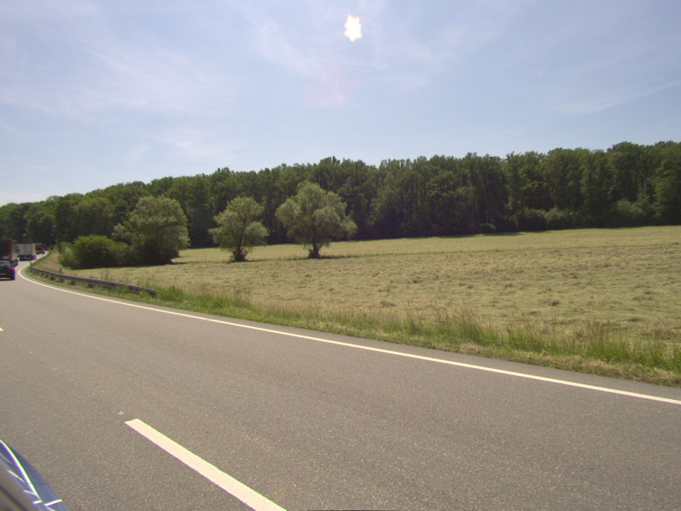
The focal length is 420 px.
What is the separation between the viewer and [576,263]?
41.6 m

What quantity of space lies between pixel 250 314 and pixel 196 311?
2.46 meters

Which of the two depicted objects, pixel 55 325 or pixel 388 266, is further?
pixel 388 266

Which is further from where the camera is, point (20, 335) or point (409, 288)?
point (409, 288)

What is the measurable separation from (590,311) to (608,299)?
8.33 ft

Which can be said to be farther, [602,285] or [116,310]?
[602,285]

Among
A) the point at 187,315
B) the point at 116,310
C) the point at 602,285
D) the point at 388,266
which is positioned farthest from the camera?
the point at 388,266

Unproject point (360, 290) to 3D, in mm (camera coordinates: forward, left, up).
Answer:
(30008, -1426, -2385)

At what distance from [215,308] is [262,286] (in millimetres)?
25776

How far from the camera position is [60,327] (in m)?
9.91

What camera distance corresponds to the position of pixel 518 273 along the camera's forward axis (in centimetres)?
3608

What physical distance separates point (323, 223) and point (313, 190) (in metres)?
7.51

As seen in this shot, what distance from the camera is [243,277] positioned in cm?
5009

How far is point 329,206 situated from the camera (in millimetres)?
79244

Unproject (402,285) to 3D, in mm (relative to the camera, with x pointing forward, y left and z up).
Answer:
(31417, -4639, -2180)

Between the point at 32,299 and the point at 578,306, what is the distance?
75.0ft

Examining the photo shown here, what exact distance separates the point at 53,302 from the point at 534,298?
21219 millimetres

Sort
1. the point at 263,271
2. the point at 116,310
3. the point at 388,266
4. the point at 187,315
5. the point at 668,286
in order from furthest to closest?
1. the point at 263,271
2. the point at 388,266
3. the point at 668,286
4. the point at 116,310
5. the point at 187,315

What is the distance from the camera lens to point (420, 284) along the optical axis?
31552mm

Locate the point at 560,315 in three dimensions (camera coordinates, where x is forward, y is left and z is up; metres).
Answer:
(16.53, -8.72, -2.31)

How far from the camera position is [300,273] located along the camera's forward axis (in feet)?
163

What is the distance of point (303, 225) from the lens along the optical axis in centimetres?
7922

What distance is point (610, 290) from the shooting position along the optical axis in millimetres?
22029
